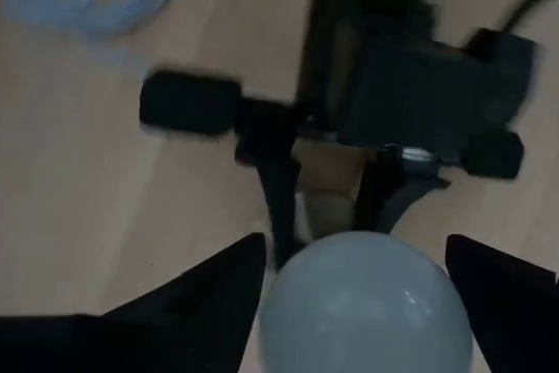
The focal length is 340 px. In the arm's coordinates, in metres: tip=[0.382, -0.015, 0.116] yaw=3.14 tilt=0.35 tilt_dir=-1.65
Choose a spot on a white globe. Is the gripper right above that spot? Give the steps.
White globe: pixel (363, 312)
Where the gripper would land: (353, 245)
Offset right in the image ≈ -0.001 m
Offset up in the image ≈ -0.014 m
Image right, in the arm's axes = (cos(yaw), sin(yaw)) = (cos(3.14), sin(3.14)) = (-1.000, 0.002)
Image up, in the arm's axes = (-sin(yaw), cos(yaw)) = (-0.002, -1.000)
Move = offset right × image right + offset up × image up = -0.001 × (-1.000, 0.002) + (-0.014) × (-0.002, -1.000) = (0.001, 0.014) m
Goal = tip + move = (0.382, -0.015) + (0.001, 0.014) = (0.383, -0.001) m
Length of the move = √(0.001² + 0.014²) = 0.014 m
Lined up (within 0.02 m)? 0.014 < 0.02, so yes
